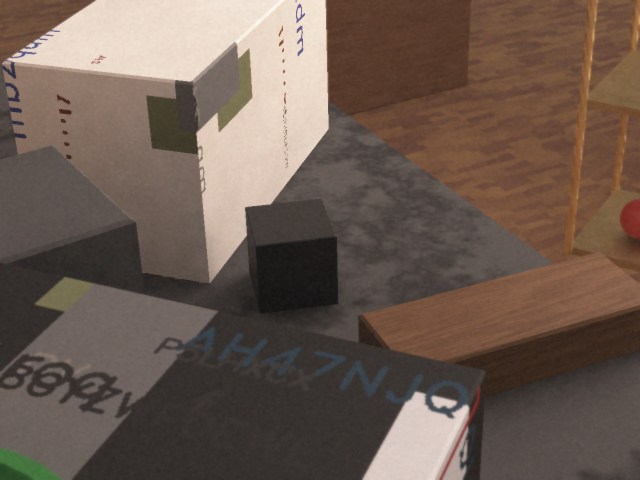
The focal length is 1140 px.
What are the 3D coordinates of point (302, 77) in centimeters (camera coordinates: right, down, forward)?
(-0.7, -6.4, 45.3)

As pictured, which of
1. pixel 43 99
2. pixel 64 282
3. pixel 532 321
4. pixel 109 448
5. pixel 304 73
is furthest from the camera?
pixel 304 73

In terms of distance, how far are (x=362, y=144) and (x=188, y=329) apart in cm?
25.5

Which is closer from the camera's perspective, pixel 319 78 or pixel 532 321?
pixel 532 321

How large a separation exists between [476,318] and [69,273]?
120 mm

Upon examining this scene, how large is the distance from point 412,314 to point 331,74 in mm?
2238

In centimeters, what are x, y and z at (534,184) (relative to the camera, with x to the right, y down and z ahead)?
(43.3, -11.2, 230.7)

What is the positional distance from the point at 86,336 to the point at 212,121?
147 mm

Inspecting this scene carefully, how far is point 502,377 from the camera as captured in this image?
333 mm

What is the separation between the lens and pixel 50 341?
0.779ft

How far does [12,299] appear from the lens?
0.252 meters

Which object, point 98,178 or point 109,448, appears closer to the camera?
point 109,448

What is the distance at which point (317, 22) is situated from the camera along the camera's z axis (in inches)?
18.13

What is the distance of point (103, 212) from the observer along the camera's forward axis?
308mm

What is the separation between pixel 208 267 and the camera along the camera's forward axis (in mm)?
388

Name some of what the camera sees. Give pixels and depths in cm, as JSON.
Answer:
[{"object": "box", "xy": [178, 113], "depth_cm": 36.1}]

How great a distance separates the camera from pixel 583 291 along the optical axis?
351mm

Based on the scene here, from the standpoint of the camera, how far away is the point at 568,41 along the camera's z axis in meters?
2.985
